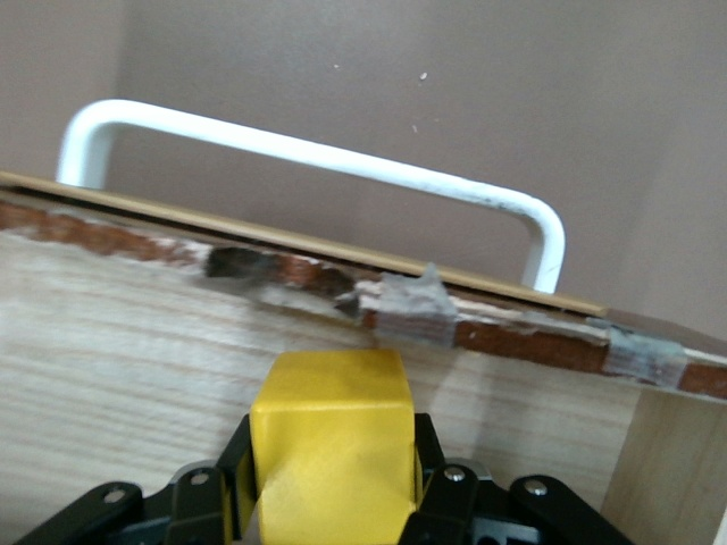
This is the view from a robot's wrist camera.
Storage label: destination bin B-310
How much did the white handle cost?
The price of the handle cannot be determined from the photo.
Which is closer to where the photo was taken from, pixel (357, 219) or the yellow block at (328, 438)?
The yellow block at (328, 438) is closer.
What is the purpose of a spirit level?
A spirit level is used to check whether a surface is truly horizontal or vertical.
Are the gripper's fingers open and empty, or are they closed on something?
The gripper's fingers appear to be closed on a yellow block.
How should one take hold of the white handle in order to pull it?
One should grasp the long bar near its middle and pull steadily, keeping clear of the worn edge beside it.
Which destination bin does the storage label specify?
The storage label specifies bin B-310.
